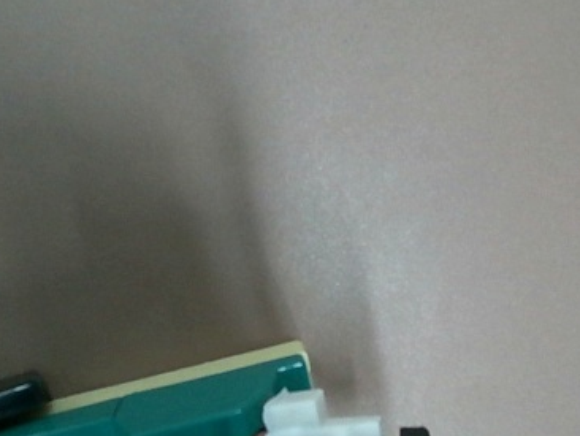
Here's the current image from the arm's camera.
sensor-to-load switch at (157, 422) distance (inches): 5.9
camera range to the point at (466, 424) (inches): 7.8
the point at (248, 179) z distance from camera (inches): 7.6
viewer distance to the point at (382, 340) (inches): 7.8
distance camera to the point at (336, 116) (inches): 7.7
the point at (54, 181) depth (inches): 7.4
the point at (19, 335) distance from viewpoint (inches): 7.4
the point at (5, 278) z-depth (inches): 7.4
